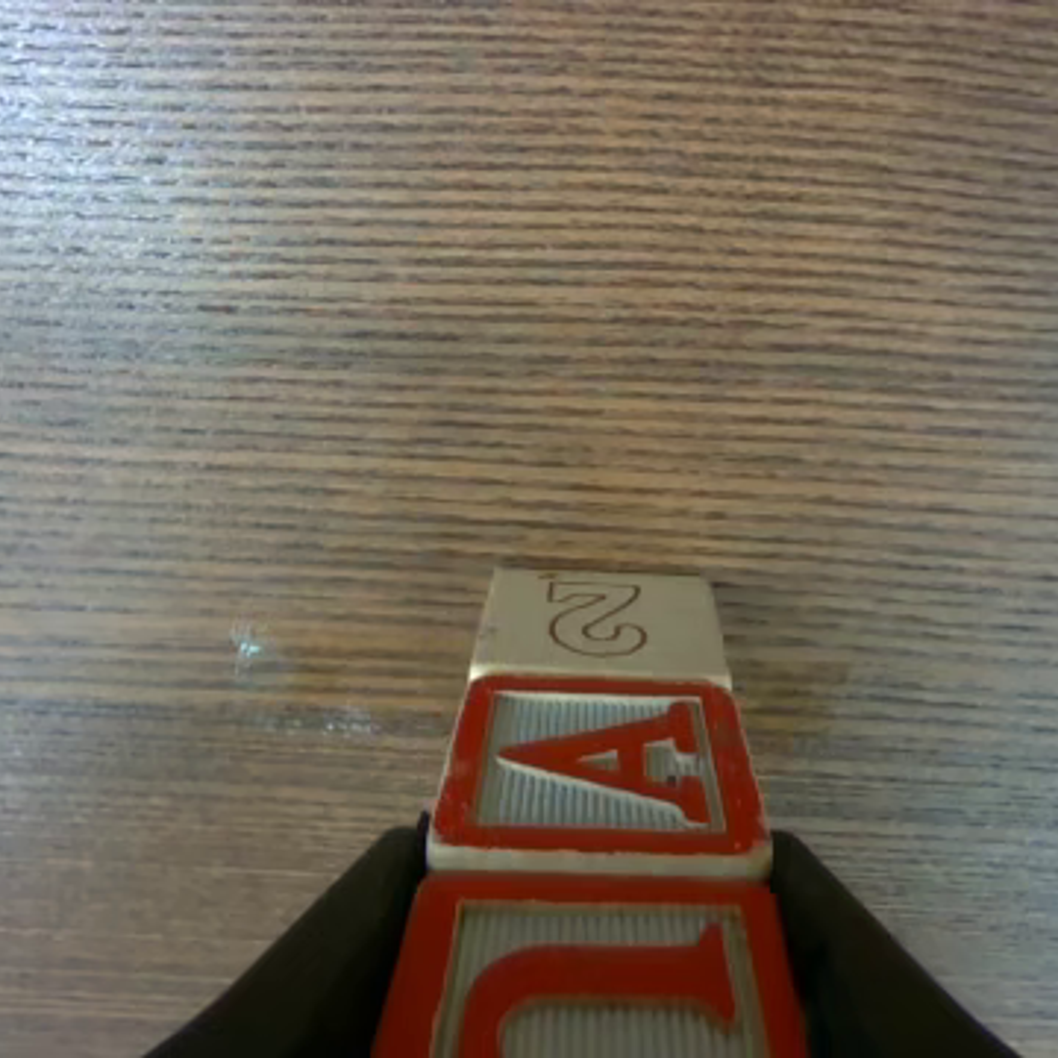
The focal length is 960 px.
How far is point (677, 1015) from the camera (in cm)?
6.9
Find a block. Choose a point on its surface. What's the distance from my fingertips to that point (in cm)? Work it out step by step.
Where the fingertips would meet: at (594, 876), depth ≈ 9.5 cm
Block: at (556, 968), depth ≈ 7.3 cm
Ahead = object depth - fingertip depth = 7.3 - 9.5 = -2.2 cm
Right of the fingertips ≈ -0.3 cm
Down from the fingertips ≈ -0.1 cm
Distance = sqrt(ahead^2 + right^2 + down^2) = sqrt((-2.2)^2 + (-0.3)^2 + (-0.1)^2) = 2.2 cm
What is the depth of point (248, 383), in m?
0.127
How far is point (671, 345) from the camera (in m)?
0.125
